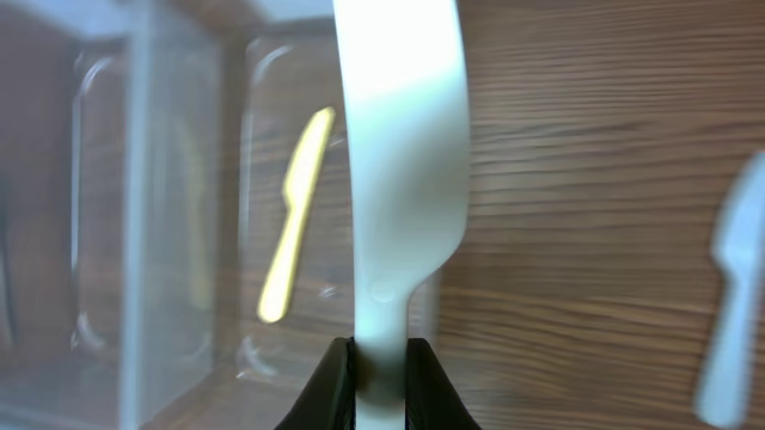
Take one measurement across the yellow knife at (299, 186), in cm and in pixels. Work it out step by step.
True size: about 18.0 cm
Edges: (266, 322), (318, 111)
Apparent size = sqrt((318 - 266)^2 + (322 - 111)^2) = 217 px
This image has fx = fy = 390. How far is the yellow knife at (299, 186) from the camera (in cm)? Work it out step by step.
Distance from the camera = focal length * true size / apparent size = 390 * 18.0 / 217 = 32.4 cm
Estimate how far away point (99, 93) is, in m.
0.371
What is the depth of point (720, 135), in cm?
24.5
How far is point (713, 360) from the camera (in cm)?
24.6
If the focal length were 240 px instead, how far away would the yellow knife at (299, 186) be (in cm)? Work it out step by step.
Distance from the camera = focal length * true size / apparent size = 240 * 18.0 / 217 = 19.9 cm
